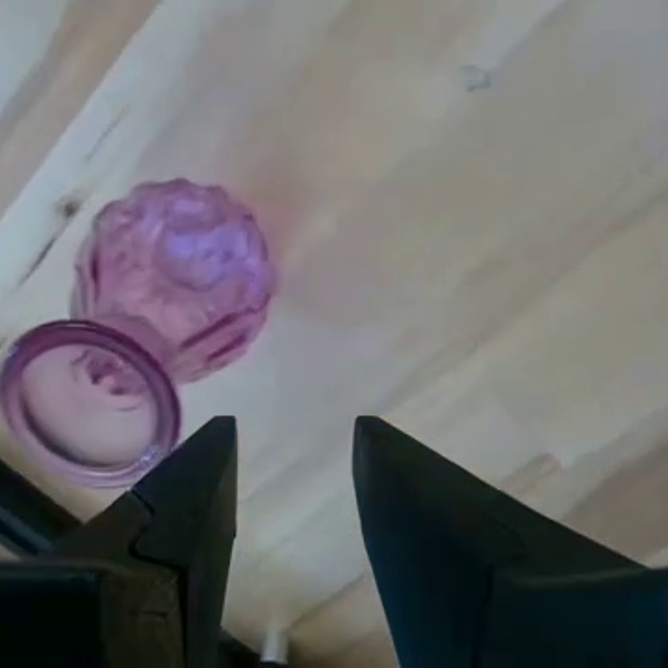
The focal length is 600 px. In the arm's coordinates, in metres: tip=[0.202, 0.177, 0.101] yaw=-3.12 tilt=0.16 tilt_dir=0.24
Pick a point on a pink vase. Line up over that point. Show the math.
Pink vase: pixel (173, 290)
Going straight down, the gripper lands at: (328, 274)
Offset right in the image ≈ -0.037 m
Offset up in the image ≈ 0.014 m, ignoring height (the point only appears below the landing spot because of the viewpoint)
Image right, in the arm's axes = (cos(yaw), sin(yaw)) = (cos(-3.12), sin(-3.12)) = (-1.000, -0.022)
Image up, in the arm's axes = (-sin(yaw), cos(yaw)) = (0.022, -1.000)
Move = offset right × image right + offset up × image up = -0.037 × (-1.000, -0.022) + 0.014 × (0.022, -1.000) = (0.037, -0.013) m
Target = tip + move = (0.202, 0.177) + (0.037, -0.013) = (0.239, 0.164) m
Distance to move = √(0.037² + (-0.013)²) = 0.039 m
Lined up before moving (within 0.02 m)? 0.039 ≥ 0.02, so no
